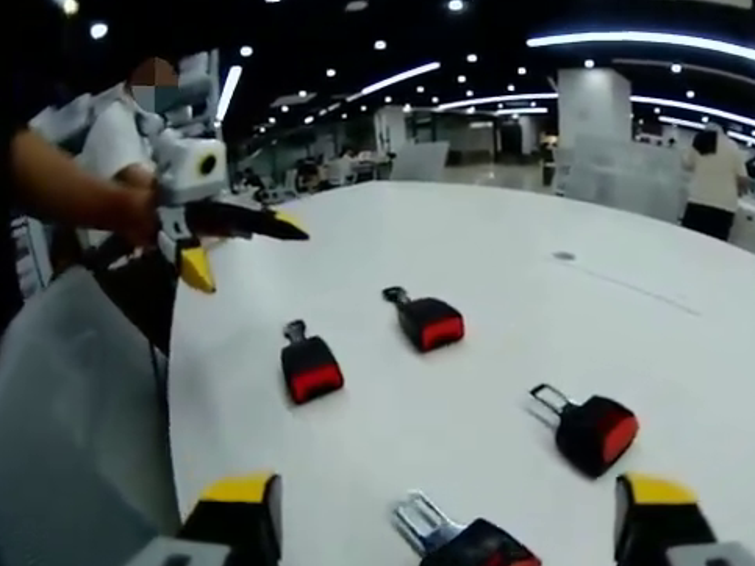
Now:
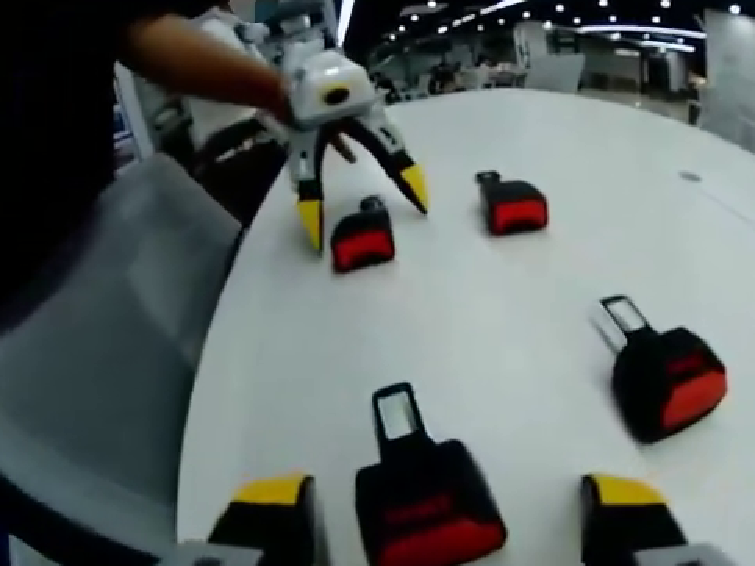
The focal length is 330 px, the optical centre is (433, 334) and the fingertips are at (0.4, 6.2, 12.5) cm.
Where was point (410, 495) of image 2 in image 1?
[469, 564]
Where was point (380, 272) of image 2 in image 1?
[334, 401]
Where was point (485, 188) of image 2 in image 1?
[401, 308]
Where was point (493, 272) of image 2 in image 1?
[430, 385]
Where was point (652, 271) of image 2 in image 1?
[556, 354]
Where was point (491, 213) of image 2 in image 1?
[418, 334]
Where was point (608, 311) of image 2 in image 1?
[538, 399]
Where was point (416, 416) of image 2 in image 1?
[436, 513]
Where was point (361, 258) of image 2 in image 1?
[315, 389]
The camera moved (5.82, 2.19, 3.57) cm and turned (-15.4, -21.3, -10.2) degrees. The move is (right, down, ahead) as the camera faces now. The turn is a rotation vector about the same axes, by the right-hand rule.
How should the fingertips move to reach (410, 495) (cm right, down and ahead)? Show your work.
In image 1: (469, 564)
Lens distortion: large, but it mostly cancels out here
Without the rotation = (469, 564) rotated by (15.4, 21.3, 10.2) degrees = (556, 477)
Parallax in x = 556 − 410 = 146 px
Pixels from centre = 556 − 433 = 123 px
Depth = (focal length × move right − pixels from centre × move ahead) / parallax = (330 × 5.82 − 123 × 3.57) / 146 = (1920.6 − 439.11) / 146 = 1481.49 / 146 = 10.1 cm
Right of the camera ≈ -0.8 cm
Down from the camera ≈ 5.4 cm
From the fingertips = (right, down, depth) − fingertips = (-0.8, 5.4, 10.1) − (0.4, 6.2, 12.5) = (-1.2, -0.8, -2.4) cm
Between the fingers? yes
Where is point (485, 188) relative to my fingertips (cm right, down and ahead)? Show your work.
In image 1: (401, 308)
Lens distortion: too large to triangulate
Depth ≈ 27.1 cm
Right of the camera ≈ 4.6 cm
Down from the camera ≈ -13.0 cm
From the fingertips = (right, down, depth) − fingertips = (4.6, -13.0, 27.1) − (0.4, 6.2, 12.5) = (4.2, -19.2, 14.6) cm
Between the fingers? no
